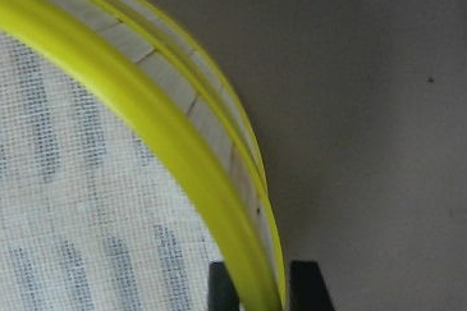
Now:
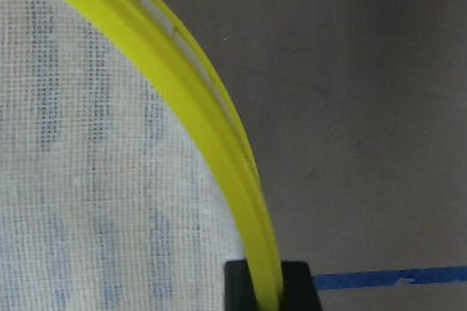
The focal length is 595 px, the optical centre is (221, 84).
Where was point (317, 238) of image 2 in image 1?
out of view
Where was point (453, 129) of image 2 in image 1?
out of view
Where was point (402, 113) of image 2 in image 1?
out of view
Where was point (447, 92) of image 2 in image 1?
out of view
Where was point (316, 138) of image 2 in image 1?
out of view
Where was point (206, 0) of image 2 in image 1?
out of view
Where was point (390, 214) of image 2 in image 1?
out of view
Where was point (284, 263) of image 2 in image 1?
on the gripper
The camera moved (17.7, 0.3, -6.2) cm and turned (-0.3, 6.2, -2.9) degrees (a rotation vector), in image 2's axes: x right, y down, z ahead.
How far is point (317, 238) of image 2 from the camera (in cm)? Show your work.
Same point in image 1: out of view, so can't triangulate
Estimated depth ≈ 34.2 cm
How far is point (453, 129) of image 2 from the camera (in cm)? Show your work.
Same point in image 1: out of view, so can't triangulate
Estimated depth ≈ 33.5 cm
